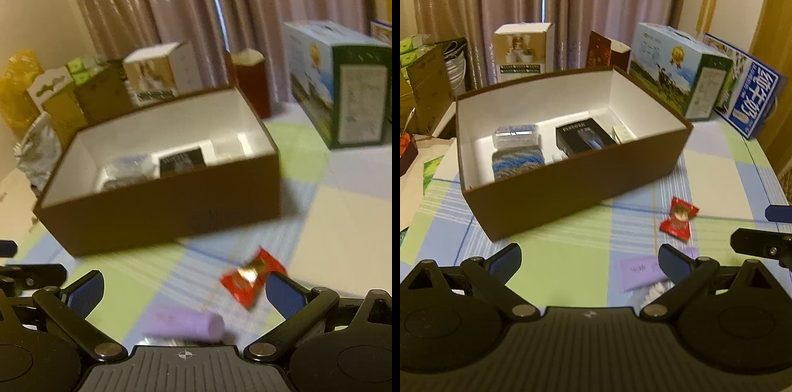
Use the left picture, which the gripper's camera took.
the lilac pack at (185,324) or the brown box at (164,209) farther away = The brown box.
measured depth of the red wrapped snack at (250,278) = 288 mm.
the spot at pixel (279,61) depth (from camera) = 1262 mm.
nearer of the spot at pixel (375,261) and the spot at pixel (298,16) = The spot at pixel (375,261).
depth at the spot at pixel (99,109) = 1229 mm.
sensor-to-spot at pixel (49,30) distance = 1396 mm.
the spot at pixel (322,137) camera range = 476 mm.
